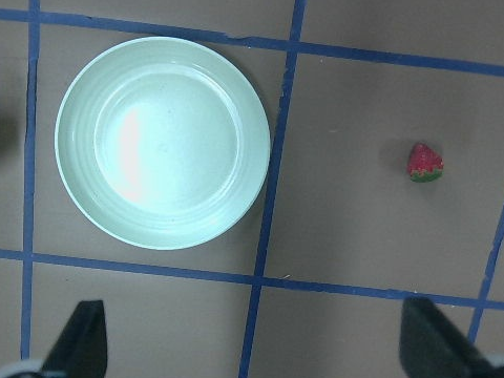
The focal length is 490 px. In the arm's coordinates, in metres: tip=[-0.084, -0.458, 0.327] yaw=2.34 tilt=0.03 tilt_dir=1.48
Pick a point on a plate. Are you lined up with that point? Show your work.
Plate: pixel (162, 141)
Where the gripper would land: (229, 154)
Offset right in the image ≈ -0.063 m
Offset up in the image ≈ 0.014 m
Image right, in the arm's axes = (cos(yaw), sin(yaw)) = (cos(2.34), sin(2.34)) = (-0.696, 0.718)
Image up, in the arm's axes = (-sin(yaw), cos(yaw)) = (-0.718, -0.696)
Move = offset right * image right + offset up * image up = -0.063 * (-0.696, 0.718) + 0.014 * (-0.718, -0.696) = (0.034, -0.055) m
Target = tip + move = (-0.084, -0.458) + (0.034, -0.055) = (-0.050, -0.513) m
Length of the move = sqrt(0.034^2 + (-0.055)^2) = 0.065 m
Lined up (within 0.02 m)? 0.065 >= 0.02, so no
